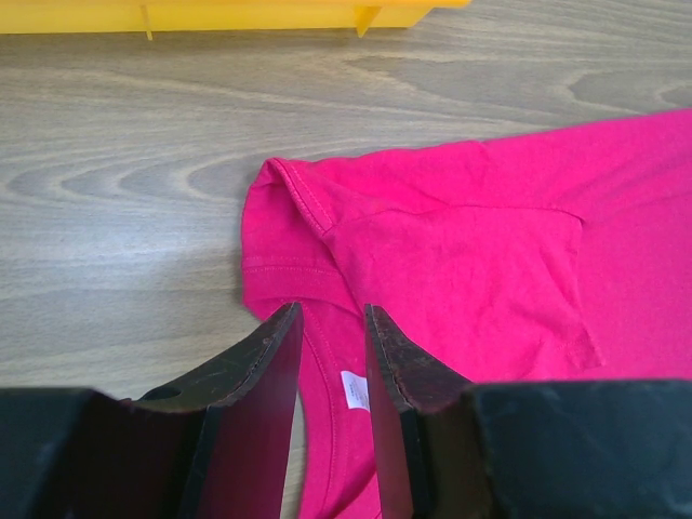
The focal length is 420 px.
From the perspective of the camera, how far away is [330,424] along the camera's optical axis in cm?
26.8

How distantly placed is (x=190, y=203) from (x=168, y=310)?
0.205 ft

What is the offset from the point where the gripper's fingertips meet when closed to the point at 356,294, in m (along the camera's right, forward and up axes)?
(0.011, 0.118, -0.002)

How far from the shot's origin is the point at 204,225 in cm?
24.6

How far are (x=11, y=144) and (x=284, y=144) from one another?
142 millimetres

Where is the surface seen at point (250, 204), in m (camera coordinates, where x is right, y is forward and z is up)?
(-0.058, 0.247, 0.036)

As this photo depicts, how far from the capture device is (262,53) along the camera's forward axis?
0.257 m

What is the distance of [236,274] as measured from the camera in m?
0.251

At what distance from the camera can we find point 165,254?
0.239 metres

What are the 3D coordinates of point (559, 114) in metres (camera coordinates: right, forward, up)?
(0.168, 0.334, 0.121)

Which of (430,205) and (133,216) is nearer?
(133,216)

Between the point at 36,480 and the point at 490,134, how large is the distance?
0.329 metres

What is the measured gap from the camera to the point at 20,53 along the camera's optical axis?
216 millimetres

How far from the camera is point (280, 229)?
253mm

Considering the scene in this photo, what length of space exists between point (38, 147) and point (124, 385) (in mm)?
134

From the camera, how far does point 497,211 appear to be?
0.990 ft

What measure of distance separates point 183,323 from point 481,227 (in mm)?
205

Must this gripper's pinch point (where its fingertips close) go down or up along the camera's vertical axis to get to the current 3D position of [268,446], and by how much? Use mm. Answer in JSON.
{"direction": "down", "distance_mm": 21}

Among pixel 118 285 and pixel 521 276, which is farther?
pixel 521 276

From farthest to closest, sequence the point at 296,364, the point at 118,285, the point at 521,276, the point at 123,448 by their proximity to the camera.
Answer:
the point at 521,276
the point at 118,285
the point at 296,364
the point at 123,448

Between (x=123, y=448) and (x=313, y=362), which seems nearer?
(x=123, y=448)

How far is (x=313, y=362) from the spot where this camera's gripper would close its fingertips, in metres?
0.124

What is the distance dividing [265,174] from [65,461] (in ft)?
0.723

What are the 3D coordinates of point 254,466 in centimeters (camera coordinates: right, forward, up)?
(-1.7, 7.5, -3.6)

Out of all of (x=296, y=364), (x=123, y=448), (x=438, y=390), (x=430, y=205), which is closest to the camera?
(x=123, y=448)

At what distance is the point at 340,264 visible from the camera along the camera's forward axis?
25.8 centimetres

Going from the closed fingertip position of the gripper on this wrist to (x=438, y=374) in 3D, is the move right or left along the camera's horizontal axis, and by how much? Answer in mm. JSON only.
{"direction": "right", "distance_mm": 24}
